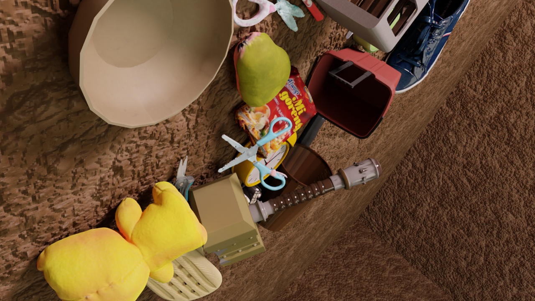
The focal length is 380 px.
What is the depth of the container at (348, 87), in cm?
66.4
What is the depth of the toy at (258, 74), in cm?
49.6
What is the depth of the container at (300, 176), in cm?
83.6
